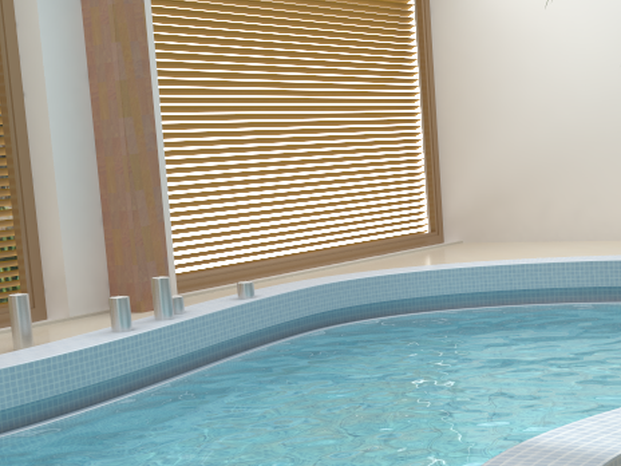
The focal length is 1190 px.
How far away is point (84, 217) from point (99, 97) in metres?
0.83

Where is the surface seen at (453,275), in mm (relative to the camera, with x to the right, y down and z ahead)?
(1106, 326, 9162)

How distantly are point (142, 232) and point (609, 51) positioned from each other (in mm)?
5265

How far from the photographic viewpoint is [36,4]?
8.14 metres

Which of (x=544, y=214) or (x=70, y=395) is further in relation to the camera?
(x=544, y=214)

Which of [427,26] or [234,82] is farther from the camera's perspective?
[427,26]

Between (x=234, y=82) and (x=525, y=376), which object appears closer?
(x=525, y=376)

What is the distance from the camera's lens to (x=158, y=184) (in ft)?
28.0

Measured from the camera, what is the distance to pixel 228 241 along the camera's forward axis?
405 inches

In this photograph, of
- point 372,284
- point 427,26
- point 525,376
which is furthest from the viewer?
point 427,26

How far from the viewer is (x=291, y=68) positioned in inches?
433

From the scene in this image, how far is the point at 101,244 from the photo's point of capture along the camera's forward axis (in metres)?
8.50

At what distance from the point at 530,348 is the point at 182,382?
2.11 meters

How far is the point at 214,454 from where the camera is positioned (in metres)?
5.20

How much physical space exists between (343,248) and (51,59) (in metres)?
3.83

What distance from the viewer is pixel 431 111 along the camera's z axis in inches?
491

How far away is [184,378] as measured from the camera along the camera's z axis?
281 inches

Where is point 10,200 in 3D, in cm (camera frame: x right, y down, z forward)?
(-205, -22, 846)

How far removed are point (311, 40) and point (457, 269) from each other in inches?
125

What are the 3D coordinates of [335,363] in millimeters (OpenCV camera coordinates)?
(152, 797, 7236)

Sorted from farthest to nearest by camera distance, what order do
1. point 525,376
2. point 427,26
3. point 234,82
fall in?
point 427,26
point 234,82
point 525,376

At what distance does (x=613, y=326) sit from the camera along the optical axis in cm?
784

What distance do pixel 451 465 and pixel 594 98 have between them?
7467 millimetres
